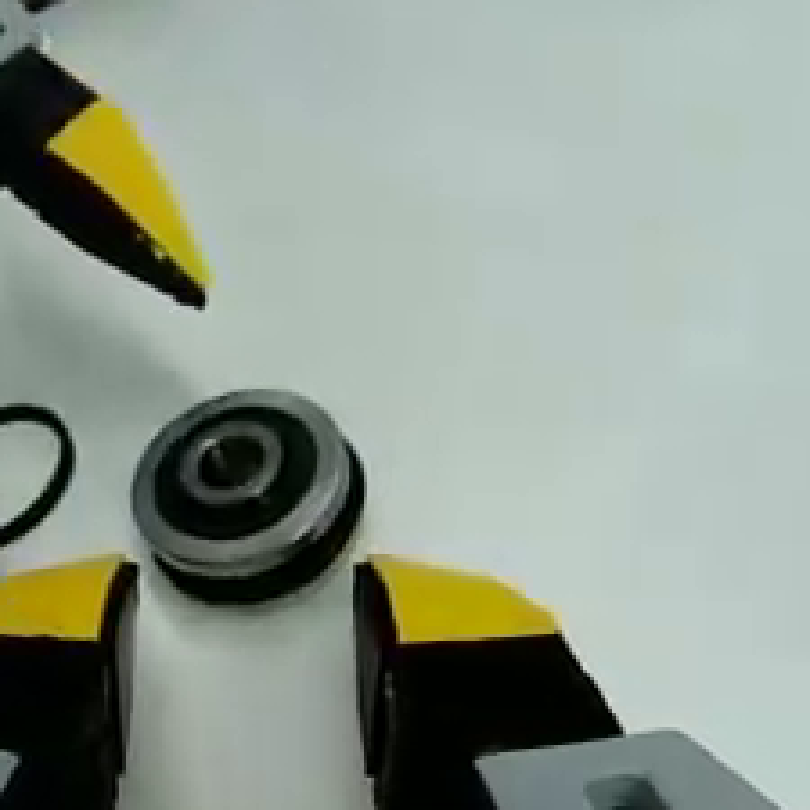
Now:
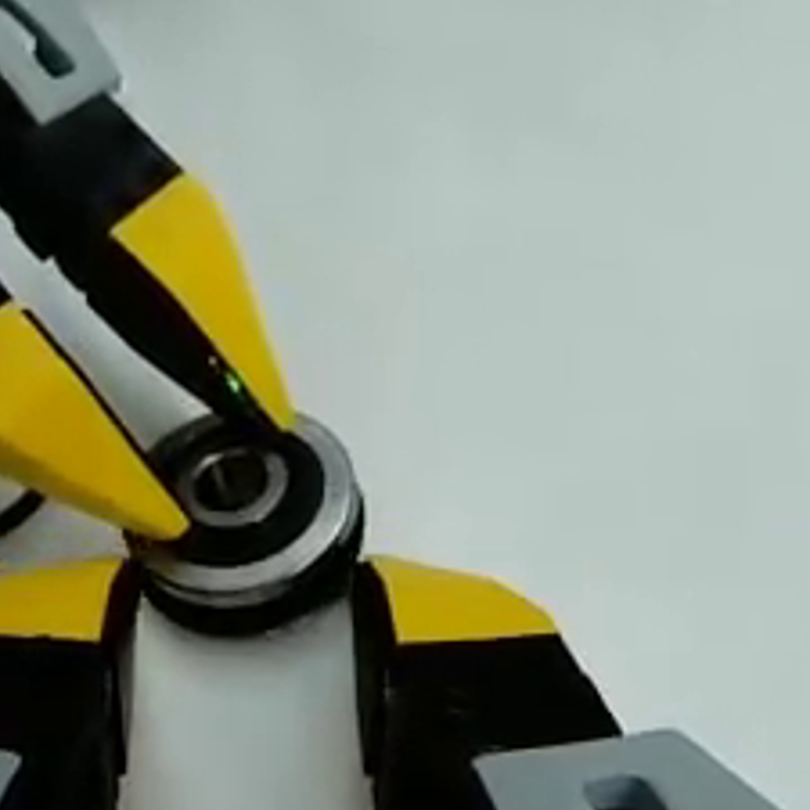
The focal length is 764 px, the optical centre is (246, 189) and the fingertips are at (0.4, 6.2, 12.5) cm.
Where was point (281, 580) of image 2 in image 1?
[279, 549]
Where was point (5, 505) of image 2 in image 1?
[25, 505]
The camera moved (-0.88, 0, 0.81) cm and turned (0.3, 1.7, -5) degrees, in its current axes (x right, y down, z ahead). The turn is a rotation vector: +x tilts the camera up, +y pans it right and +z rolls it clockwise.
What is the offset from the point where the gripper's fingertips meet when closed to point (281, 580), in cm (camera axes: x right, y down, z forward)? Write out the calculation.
In image 1: (279, 549)
Lens distortion: significant, but it mostly cancels in the depth
Without the rotation = (279, 549) rotated by (-0.3, -1.7, 5) degrees = (225, 554)
Parallax in x = 225 - 281 = -56 px
Pixels from centre = 225 - 246 = -21 px
Depth = (focal length * move right - pixels from centre * move ahead) / parallax = (764 * (-0.88) - (-21) * 0.81) / (-56) = (-672.32 - (-17.01)) / (-56) = -655.31 / (-56) = 11.7 cm
Right of the camera ≈ 0.6 cm
Down from the camera ≈ 6.6 cm
From the fingertips = (right, down, depth) - fingertips = (0.6, 6.6, 11.7) - (0.4, 6.2, 12.5) = (0.2, 0.4, -0.8) cm
If I closed now, would that point be between the fingertips? yes
